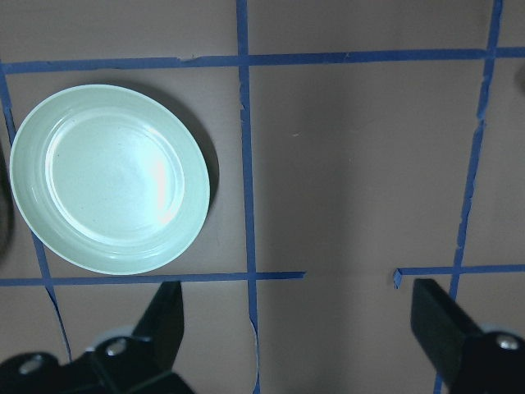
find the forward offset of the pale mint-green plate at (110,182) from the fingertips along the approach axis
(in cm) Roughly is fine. About 25 cm.
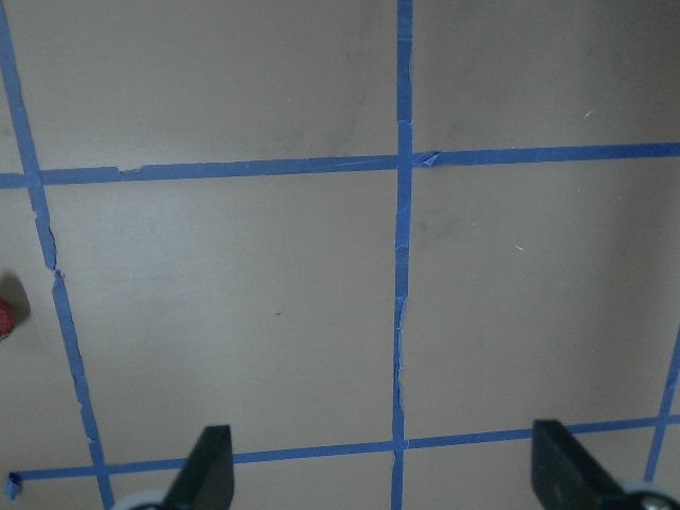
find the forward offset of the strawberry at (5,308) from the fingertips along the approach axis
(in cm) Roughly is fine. About 17 cm.
